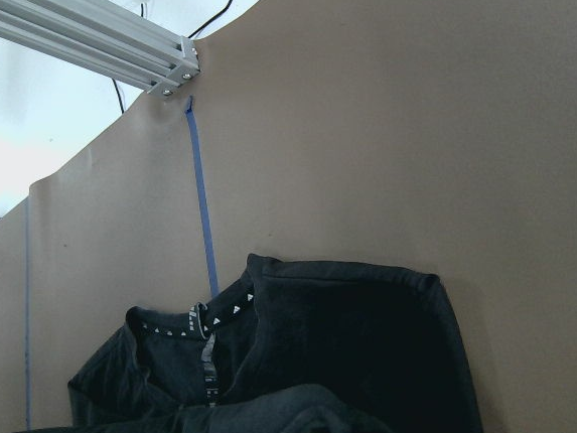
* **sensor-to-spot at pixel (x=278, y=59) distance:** 398 millimeters
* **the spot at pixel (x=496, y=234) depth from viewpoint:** 266 millimeters
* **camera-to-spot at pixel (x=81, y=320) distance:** 565 millimeters
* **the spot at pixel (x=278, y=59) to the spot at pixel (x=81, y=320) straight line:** 391 millimeters
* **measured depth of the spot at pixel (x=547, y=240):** 249 millimeters
